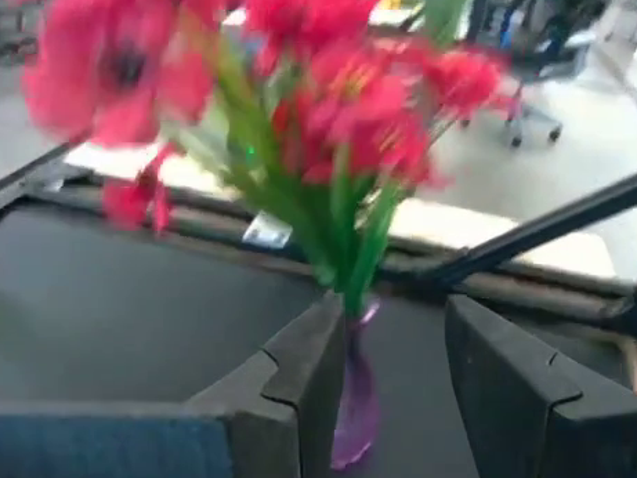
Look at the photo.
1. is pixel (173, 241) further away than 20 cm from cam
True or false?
True
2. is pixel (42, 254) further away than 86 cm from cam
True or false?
False
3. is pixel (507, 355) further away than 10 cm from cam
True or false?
False
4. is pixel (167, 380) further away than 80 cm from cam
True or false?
False
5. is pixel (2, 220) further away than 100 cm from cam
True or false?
False
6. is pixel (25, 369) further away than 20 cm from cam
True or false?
True
